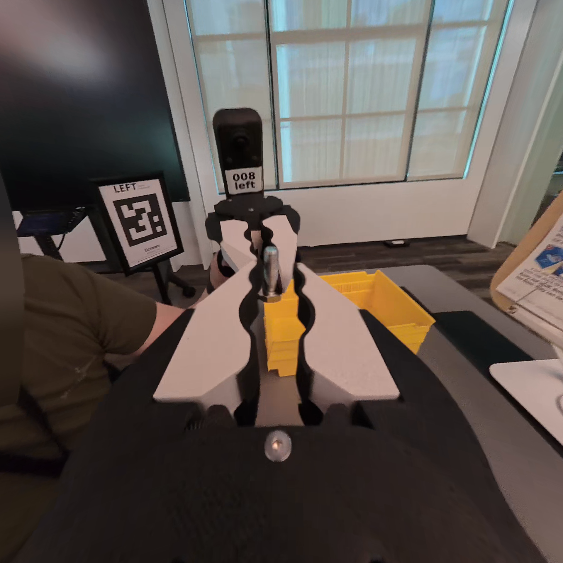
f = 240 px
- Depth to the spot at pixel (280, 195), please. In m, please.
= 2.80
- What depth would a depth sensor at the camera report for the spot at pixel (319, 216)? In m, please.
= 2.95
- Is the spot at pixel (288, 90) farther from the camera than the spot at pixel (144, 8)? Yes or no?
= yes
